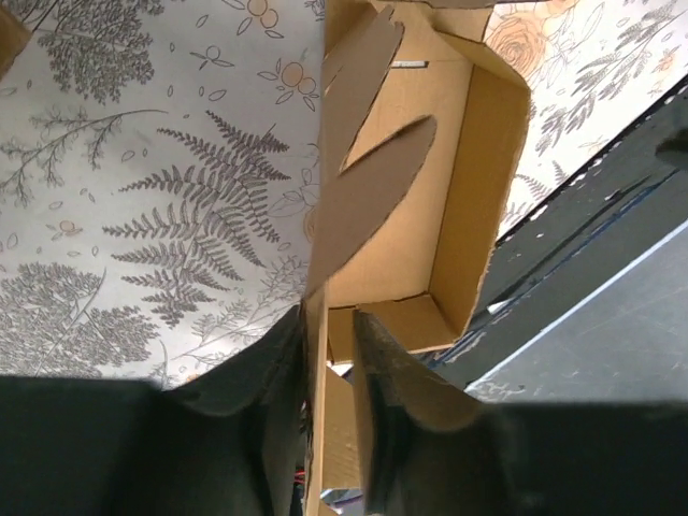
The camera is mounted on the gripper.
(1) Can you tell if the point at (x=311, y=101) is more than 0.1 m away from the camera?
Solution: yes
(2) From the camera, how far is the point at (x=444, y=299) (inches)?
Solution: Somewhere near 13 in.
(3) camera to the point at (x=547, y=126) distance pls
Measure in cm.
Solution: I'd estimate 30 cm.
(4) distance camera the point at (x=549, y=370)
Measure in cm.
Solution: Approximately 47 cm.
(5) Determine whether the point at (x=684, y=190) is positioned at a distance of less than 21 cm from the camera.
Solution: no
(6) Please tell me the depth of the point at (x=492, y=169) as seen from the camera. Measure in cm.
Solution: 27 cm, roughly.
